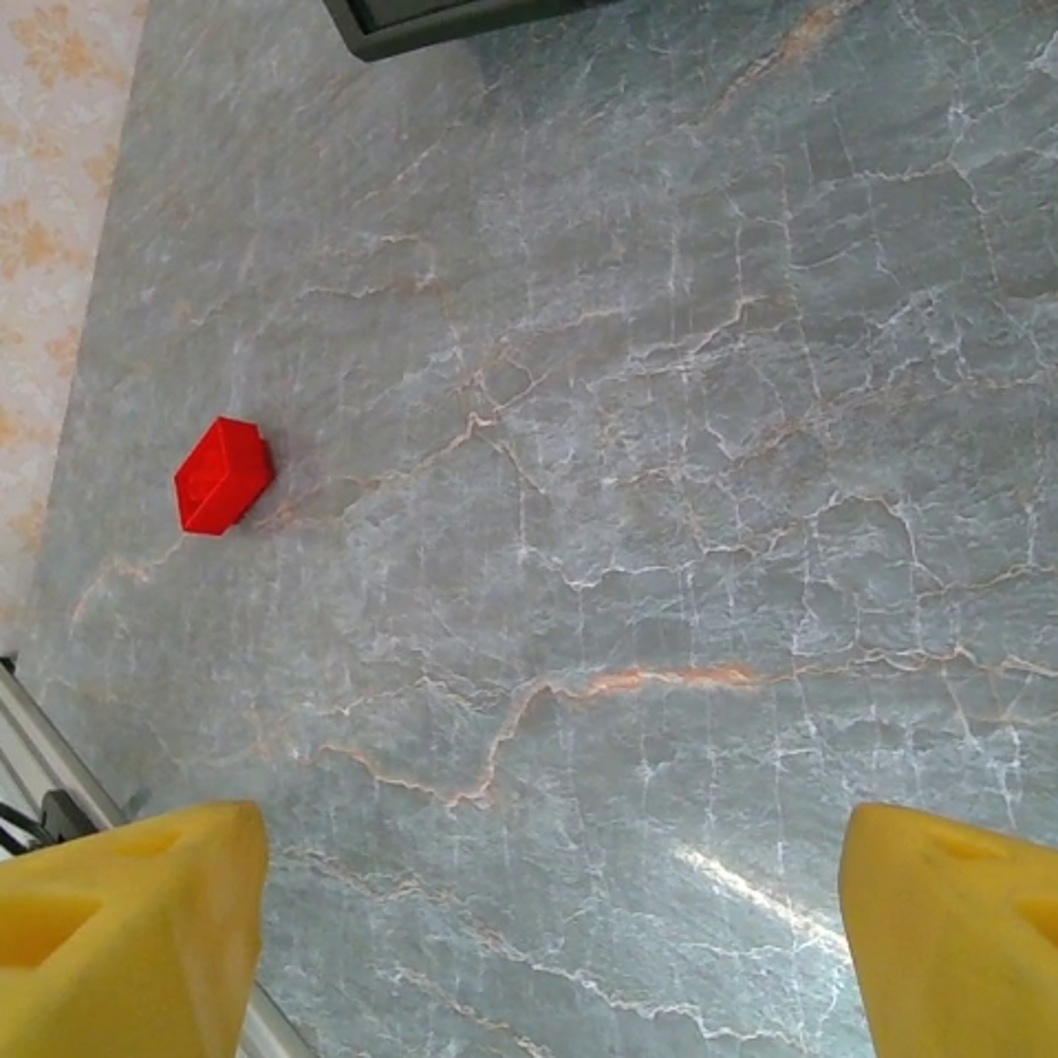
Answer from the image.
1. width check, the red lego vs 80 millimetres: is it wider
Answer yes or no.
No
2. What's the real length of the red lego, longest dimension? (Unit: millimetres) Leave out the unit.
56
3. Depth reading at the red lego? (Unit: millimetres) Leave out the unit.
371
